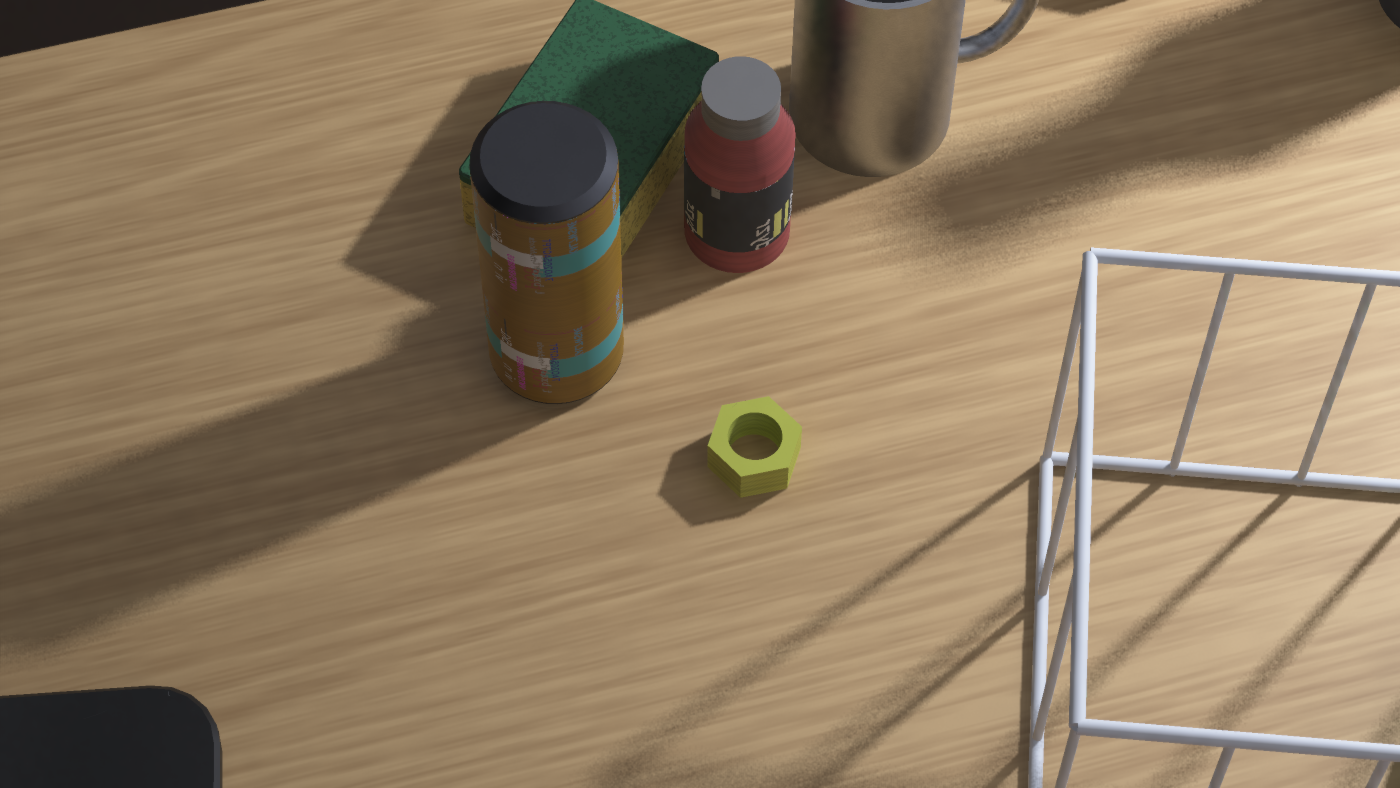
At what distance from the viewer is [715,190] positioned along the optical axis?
1.15 metres

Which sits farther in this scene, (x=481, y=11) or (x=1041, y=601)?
(x=481, y=11)

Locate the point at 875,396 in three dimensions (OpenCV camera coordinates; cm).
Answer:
(6.9, 0.1, 116.9)

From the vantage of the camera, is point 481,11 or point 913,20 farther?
point 481,11

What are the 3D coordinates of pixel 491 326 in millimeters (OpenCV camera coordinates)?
(-79, -26, 1138)

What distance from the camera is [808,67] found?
46.56 inches

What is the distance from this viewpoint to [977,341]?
1.18m

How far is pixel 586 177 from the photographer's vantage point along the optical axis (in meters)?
1.06

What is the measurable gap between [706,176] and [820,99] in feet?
0.23

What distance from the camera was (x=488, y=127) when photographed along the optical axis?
3.511ft

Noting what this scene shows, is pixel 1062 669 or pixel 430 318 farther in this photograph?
pixel 430 318

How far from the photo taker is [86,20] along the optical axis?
1.77 metres

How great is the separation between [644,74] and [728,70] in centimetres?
7.8

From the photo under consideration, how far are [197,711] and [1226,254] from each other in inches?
17.54

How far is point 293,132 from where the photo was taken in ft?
4.04

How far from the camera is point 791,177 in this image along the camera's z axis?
1166mm

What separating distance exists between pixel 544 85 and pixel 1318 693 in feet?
1.26
